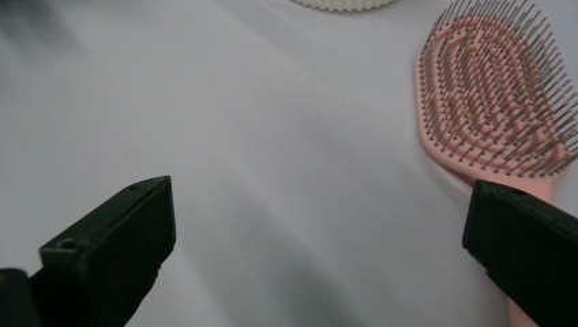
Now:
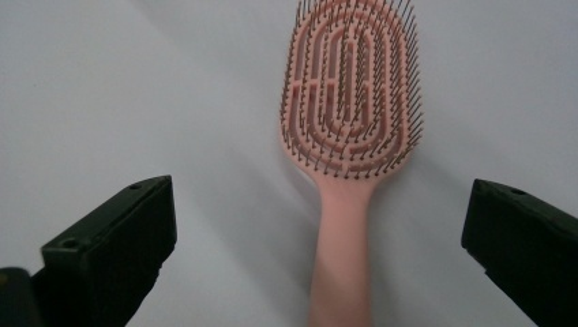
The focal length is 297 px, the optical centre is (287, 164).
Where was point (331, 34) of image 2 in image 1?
[460, 53]
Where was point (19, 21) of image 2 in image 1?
[156, 46]
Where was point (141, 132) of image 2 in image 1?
[278, 138]
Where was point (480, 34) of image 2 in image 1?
out of view
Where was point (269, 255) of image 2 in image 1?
[434, 259]
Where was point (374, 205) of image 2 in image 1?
hidden
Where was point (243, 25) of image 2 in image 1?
[364, 48]
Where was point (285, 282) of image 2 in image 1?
[458, 289]
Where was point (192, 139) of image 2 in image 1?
[332, 145]
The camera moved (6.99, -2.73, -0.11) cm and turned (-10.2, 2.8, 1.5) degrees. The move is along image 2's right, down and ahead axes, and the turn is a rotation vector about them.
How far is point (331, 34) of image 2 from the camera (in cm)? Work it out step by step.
In image 1: (460, 53)
Lens distortion: small
Without the rotation = (460, 53) rotated by (10.2, -2.8, -1.5) degrees = (451, -13)
Parallax in x = 451 - 331 = 120 px
Pixels from centre = 451 - 287 = 164 px
Depth = (focal length * move right - pixels from centre * move ahead) / parallax = (297 * 6.99 - 164 * (-0.11)) / 120 = (2076.03 - (-18.04)) / 120 = 2094.07 / 120 = 17.5 cm
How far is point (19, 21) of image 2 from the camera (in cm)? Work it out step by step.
In image 1: (156, 46)
Lens distortion: small
Without the rotation = (156, 46) rotated by (10.2, -2.8, -1.5) degrees = (121, -20)
Parallax in x = 121 - 19 = 102 px
Pixels from centre = 121 - 287 = -166 px
Depth = (focal length * move right - pixels from centre * move ahead) / parallax = (297 * 6.99 - (-166) * (-0.11)) / 102 = (2076.03 - 18.26) / 102 = 2057.77 / 102 = 20.2 cm
